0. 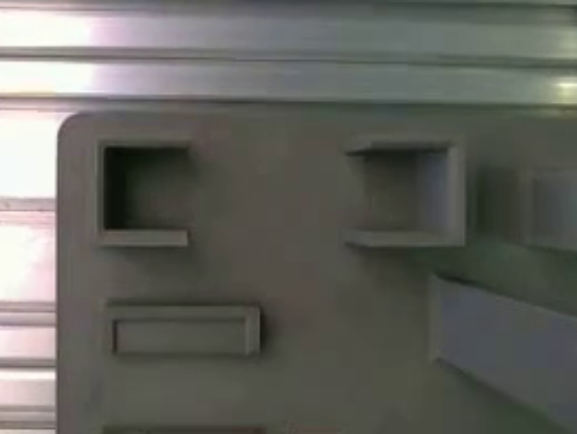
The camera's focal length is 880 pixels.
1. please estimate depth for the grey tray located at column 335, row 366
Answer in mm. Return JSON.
{"answer_mm": 338}
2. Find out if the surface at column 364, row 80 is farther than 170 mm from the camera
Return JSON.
{"answer": true}
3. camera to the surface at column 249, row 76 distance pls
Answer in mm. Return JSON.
{"answer_mm": 337}
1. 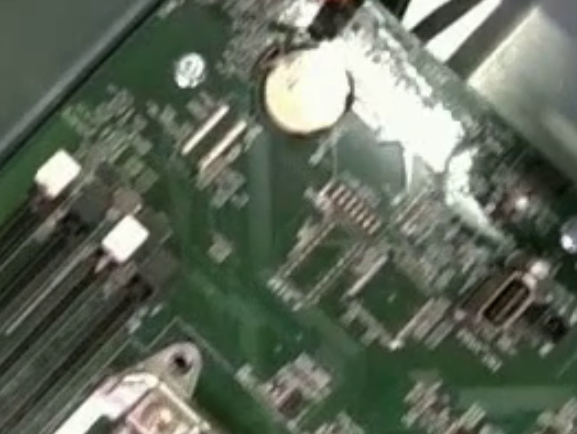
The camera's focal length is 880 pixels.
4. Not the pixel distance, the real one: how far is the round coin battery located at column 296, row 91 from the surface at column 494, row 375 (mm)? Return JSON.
{"answer_mm": 83}
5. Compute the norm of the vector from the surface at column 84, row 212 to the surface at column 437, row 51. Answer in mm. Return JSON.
{"answer_mm": 104}
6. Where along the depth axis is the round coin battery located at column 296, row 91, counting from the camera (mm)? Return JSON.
{"answer_mm": 208}
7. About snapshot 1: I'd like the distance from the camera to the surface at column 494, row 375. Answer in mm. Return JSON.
{"answer_mm": 217}
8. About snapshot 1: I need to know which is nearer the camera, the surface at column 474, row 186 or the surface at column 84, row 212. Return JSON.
{"answer": "surface at column 84, row 212"}
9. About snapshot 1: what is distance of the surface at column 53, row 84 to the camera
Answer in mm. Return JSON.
{"answer_mm": 196}
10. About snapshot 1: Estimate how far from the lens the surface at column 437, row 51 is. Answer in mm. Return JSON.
{"answer_mm": 235}
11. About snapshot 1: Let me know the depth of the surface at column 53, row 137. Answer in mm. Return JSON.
{"answer_mm": 204}
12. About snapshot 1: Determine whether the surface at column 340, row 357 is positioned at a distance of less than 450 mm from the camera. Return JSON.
{"answer": true}
